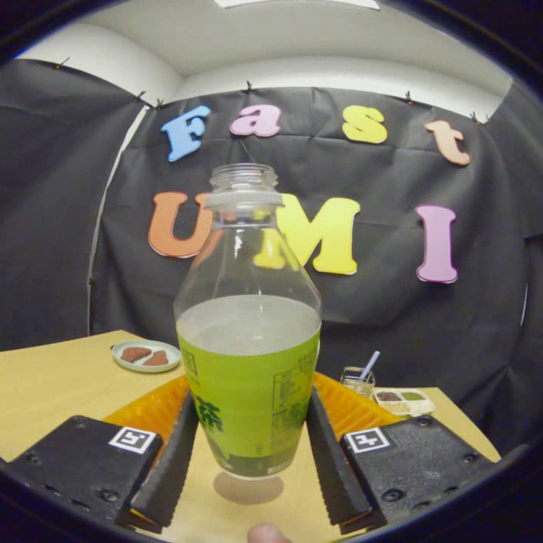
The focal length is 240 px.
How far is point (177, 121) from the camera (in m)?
0.948
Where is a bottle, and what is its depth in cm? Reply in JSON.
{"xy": [246, 300], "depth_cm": 8.7}
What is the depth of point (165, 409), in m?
0.096
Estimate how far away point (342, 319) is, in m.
0.706
